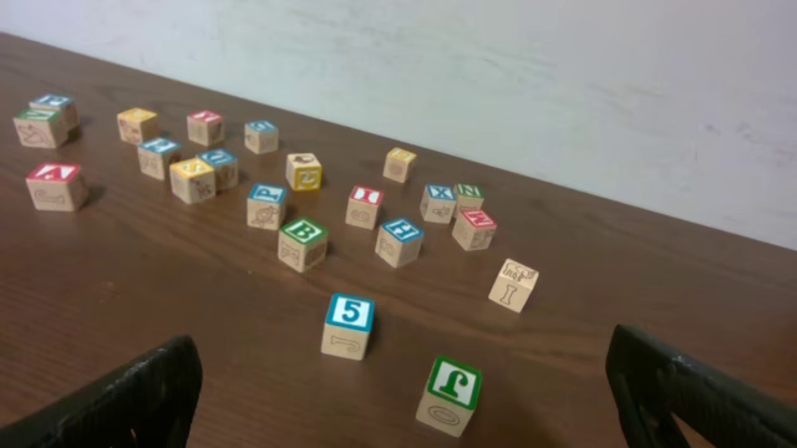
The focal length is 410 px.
Query: vertical offset, wrist-cam image, gripper line to the block at pixel [452, 390]
In mm, please. Return JSON. Count down as positive.
Result: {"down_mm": 119}
Query: left or right for the block at pixel [452, 390]
Return JSON.
Result: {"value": "right"}
Query: How far ahead along the tool axis is the block at pixel [452, 390] from the TCP? In mm, please. Return JSON.
Result: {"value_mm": 105}
